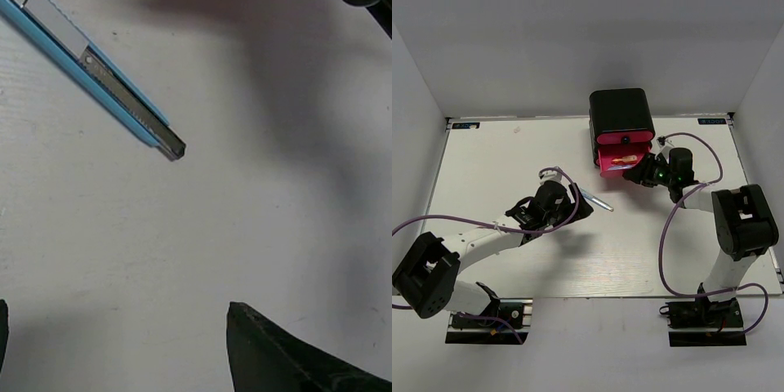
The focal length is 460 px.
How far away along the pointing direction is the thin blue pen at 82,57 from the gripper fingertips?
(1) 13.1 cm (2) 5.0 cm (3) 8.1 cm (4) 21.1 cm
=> (1) 13.1 cm
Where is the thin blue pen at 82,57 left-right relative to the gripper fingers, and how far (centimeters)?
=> 1.9 cm to the left
